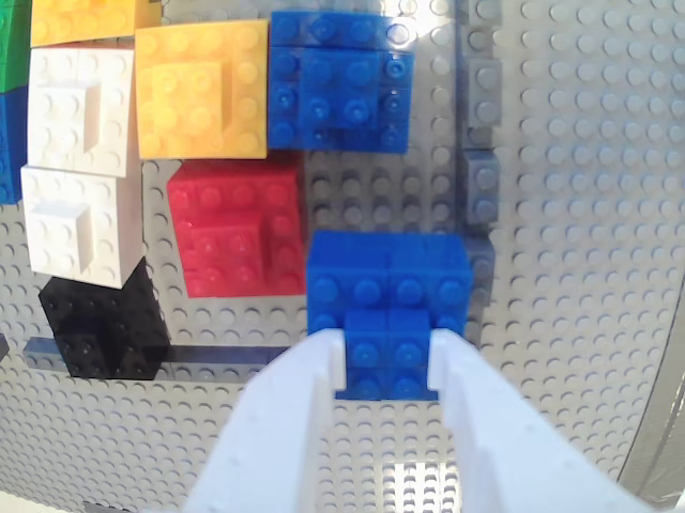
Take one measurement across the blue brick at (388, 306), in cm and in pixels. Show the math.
Physical size: about 3.7 cm
Endpoints: (386, 399), (391, 233)
Apparent size = sqrt((391 - 386)^2 + (399 - 233)^2) = 166 px
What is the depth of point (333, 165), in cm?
15.6
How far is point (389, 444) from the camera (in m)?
0.199
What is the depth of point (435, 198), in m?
0.160
